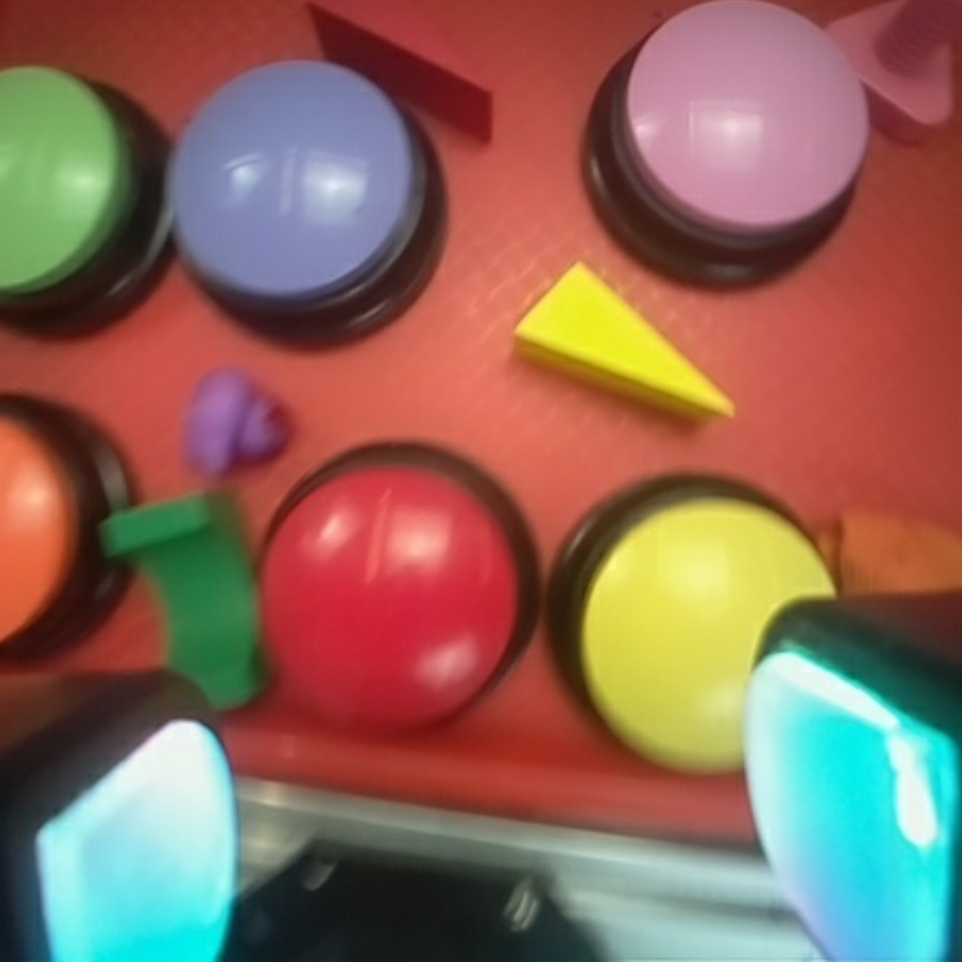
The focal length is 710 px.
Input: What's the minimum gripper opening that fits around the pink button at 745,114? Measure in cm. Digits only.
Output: 7.2
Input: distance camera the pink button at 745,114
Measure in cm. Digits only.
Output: 19.6
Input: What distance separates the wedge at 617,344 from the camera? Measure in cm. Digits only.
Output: 19.8
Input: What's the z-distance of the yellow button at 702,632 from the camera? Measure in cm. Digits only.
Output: 18.3
